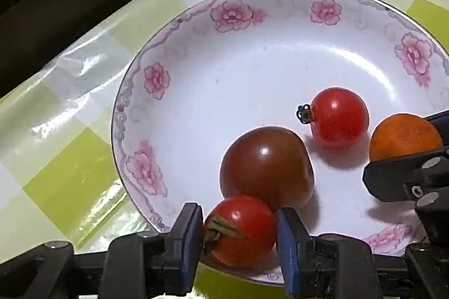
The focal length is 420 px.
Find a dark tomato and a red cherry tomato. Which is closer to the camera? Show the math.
Dark tomato: at (265, 165), depth ≈ 17.0 cm
Red cherry tomato: at (338, 114), depth ≈ 19.6 cm
Comparison: 17.0 < 19.6
Answer: dark tomato
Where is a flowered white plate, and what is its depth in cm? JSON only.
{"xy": [234, 66], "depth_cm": 24.8}
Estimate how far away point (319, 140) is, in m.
0.203
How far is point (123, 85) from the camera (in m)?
0.212
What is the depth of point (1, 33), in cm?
24.1
